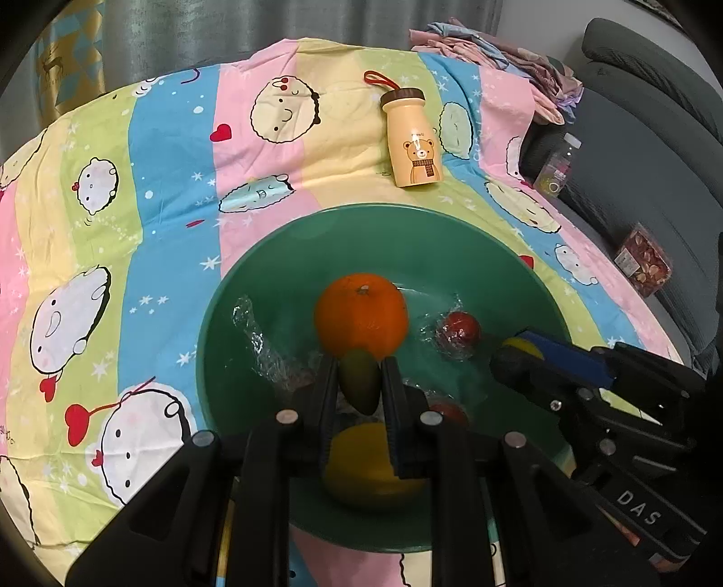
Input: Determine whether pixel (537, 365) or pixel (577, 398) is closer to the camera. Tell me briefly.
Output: Pixel (577, 398), it seems.
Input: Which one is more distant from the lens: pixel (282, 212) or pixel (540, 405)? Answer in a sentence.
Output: Pixel (282, 212) is further.
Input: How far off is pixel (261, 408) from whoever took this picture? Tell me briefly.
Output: Close to 13.7 centimeters.
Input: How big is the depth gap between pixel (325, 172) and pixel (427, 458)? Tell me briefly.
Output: by 29.8 centimeters
